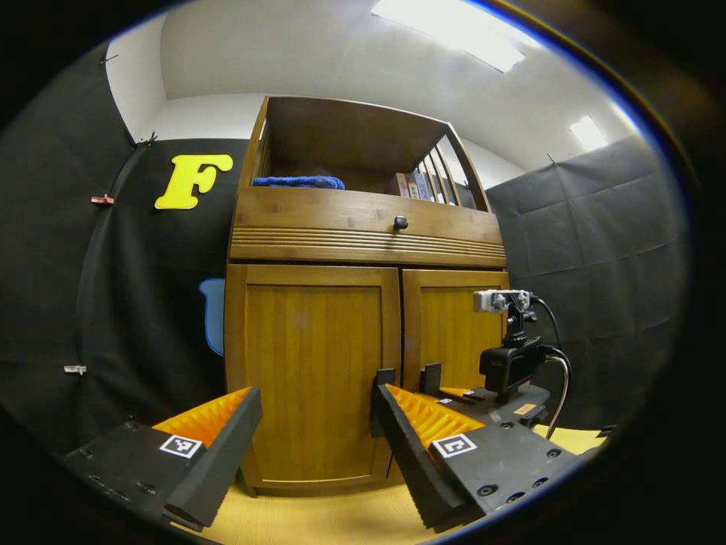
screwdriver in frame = false
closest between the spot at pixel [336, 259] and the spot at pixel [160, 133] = the spot at pixel [336, 259]
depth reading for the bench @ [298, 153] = no bench in this image
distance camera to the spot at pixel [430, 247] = 43cm
